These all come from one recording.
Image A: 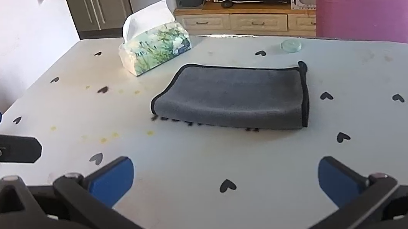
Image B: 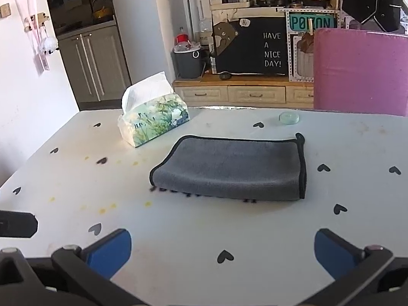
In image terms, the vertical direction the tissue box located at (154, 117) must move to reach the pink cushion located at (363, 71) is up.
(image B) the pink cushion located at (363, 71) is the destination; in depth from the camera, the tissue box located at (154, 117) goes farther
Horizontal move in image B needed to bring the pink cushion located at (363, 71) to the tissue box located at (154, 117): left.
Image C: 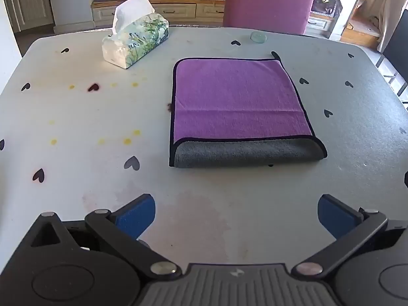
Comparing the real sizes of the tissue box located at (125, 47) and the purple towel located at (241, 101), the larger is the purple towel.
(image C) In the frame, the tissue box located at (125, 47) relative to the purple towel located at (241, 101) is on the left.
